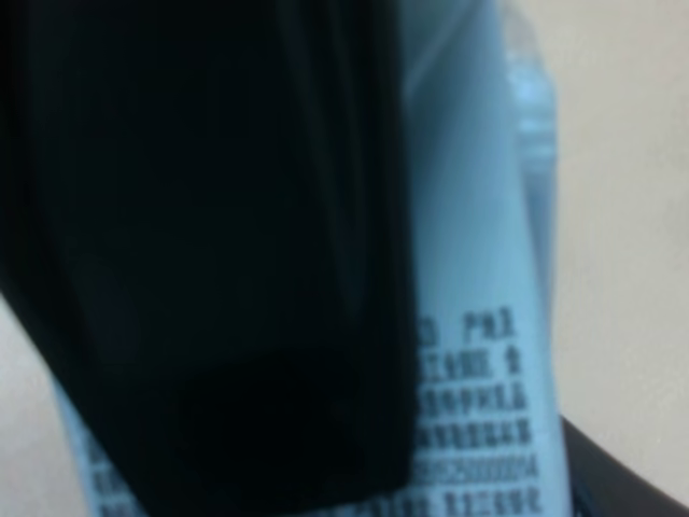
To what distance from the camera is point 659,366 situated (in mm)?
292

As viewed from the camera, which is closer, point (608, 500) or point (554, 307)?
point (608, 500)

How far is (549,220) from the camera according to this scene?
0.315 m

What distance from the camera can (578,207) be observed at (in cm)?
31.7

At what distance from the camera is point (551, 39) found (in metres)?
0.345

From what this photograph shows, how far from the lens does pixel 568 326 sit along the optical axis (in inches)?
11.81

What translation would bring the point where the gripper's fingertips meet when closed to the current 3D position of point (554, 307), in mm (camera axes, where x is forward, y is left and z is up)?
(183, -93, 8)

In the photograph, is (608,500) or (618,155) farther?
(618,155)

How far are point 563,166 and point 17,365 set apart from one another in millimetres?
275

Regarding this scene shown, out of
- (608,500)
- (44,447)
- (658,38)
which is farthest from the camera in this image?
(658,38)

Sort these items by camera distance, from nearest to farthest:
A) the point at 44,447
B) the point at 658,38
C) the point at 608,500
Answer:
the point at 608,500
the point at 44,447
the point at 658,38

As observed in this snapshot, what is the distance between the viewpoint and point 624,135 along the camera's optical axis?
0.328 m

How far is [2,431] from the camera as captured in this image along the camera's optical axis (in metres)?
0.295

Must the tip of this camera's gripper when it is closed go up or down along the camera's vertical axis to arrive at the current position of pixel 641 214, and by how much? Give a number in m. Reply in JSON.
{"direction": "up", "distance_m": 0.051}

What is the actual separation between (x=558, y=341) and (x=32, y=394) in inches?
9.39

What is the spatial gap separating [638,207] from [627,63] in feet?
0.262

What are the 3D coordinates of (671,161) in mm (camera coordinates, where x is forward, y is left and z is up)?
(322, -158, 48)

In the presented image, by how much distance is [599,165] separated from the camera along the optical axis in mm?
323

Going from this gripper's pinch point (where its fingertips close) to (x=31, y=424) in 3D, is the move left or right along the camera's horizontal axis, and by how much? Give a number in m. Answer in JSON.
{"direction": "left", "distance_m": 0.143}

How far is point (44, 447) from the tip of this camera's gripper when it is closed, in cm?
22.6

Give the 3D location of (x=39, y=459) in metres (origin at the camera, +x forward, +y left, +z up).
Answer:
(0.292, 0.135, -0.088)

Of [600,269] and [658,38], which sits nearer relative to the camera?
[600,269]

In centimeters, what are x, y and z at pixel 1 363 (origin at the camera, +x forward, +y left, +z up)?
(30.4, 15.9, -4.8)

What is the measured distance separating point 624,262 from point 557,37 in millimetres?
125

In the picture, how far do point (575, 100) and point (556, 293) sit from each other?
0.337ft

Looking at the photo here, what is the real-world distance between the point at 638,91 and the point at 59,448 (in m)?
0.325

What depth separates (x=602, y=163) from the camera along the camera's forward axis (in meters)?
0.324
